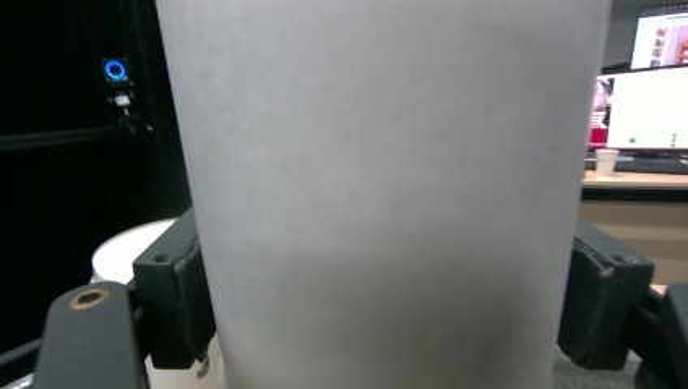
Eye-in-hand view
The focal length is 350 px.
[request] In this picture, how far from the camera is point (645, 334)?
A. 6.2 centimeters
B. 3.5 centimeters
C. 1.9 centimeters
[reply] A
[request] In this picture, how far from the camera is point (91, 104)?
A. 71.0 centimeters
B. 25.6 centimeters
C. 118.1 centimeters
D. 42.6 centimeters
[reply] C
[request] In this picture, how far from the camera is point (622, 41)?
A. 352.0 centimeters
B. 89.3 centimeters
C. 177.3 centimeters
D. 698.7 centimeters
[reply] A
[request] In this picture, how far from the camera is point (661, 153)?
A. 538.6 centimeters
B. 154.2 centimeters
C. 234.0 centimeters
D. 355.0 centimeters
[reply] B
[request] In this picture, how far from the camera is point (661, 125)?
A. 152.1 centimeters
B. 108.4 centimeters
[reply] A
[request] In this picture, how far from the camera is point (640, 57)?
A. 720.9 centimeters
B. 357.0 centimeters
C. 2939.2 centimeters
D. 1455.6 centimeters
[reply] B
